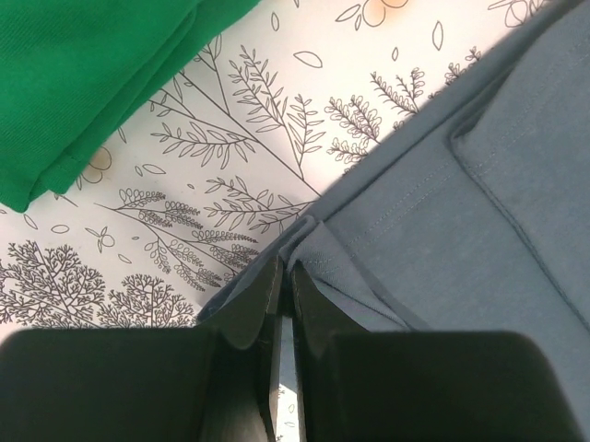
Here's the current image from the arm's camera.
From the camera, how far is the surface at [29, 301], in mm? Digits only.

166

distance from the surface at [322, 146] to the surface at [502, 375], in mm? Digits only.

128

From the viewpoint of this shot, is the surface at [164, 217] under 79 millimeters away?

No.

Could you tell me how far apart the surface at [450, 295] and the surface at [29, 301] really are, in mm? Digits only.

202

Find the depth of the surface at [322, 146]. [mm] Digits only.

151

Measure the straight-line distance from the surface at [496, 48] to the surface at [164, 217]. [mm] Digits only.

152

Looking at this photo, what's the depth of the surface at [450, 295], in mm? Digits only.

180

